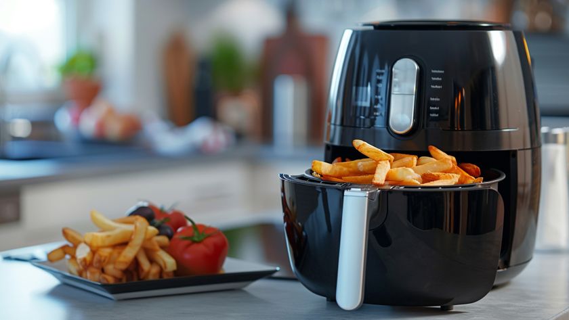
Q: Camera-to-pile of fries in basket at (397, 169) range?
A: 1.41 meters
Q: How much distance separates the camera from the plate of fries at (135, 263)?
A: 1.53 meters
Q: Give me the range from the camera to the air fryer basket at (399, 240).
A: 1.39 meters
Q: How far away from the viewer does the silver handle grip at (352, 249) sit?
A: 1.32 meters
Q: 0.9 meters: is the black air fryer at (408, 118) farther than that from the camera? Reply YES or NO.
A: YES
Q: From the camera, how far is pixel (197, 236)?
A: 1.55 meters
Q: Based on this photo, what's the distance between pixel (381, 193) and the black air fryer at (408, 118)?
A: 0.18 meters
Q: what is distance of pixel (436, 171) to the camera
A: 1.44 meters
